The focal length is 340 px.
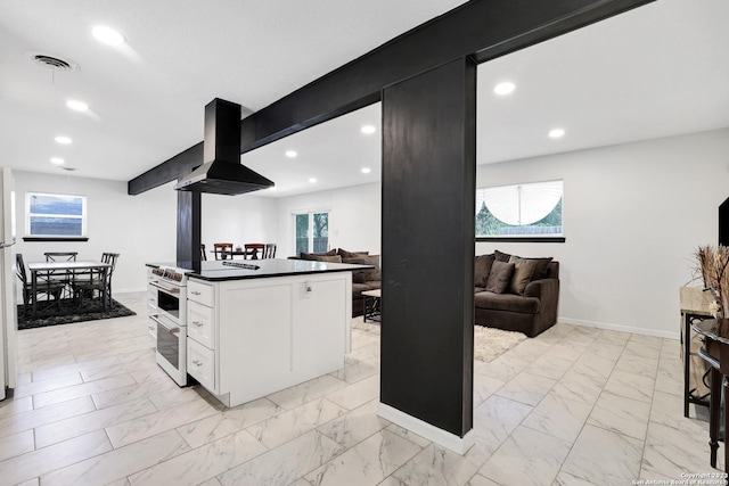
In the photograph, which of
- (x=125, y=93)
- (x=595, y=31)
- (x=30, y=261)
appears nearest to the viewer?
(x=595, y=31)

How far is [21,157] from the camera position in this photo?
5348mm

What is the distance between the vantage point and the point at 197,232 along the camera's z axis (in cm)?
434

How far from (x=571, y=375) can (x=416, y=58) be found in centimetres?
284

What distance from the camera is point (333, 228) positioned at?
8359 millimetres

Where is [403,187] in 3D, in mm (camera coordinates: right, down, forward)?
(243, -344, 2129)

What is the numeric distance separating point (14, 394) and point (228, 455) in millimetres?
1985

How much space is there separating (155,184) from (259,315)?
4.91m

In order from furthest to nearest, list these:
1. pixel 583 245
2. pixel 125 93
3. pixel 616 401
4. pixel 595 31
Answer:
pixel 583 245
pixel 125 93
pixel 616 401
pixel 595 31

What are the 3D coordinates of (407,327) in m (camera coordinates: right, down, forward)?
(0.26, 0.51, 2.10)

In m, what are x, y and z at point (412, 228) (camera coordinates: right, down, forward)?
(0.29, -0.09, 2.08)

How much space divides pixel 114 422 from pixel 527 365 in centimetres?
325

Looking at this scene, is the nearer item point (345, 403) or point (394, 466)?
point (394, 466)

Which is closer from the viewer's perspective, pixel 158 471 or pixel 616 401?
pixel 158 471

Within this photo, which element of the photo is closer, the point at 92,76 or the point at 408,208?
the point at 408,208

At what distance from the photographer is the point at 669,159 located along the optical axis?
4.07 meters

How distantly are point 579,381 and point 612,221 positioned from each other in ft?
8.54

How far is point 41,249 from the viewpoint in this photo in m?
6.61

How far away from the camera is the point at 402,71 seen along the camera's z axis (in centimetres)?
213

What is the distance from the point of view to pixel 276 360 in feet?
8.52

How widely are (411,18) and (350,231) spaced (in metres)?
6.09

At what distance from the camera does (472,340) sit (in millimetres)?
1918

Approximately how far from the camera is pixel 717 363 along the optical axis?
4.80 ft
